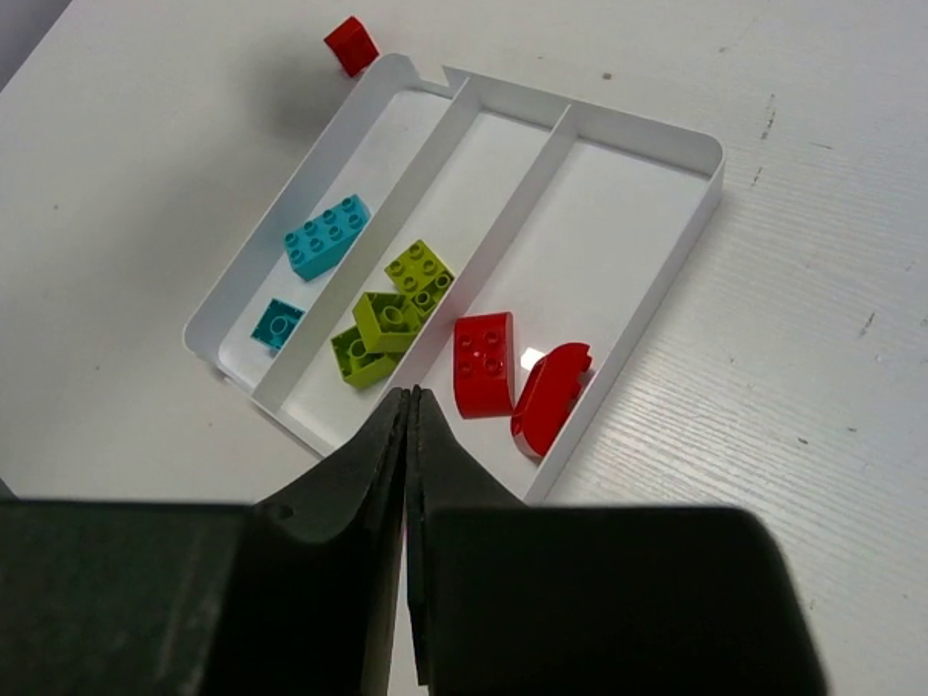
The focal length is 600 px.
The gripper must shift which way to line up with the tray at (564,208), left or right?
The tray at (564,208)? right.
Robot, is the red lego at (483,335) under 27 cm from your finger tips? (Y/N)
Y
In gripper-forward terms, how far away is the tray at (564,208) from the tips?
About 22.4 cm along the axis.
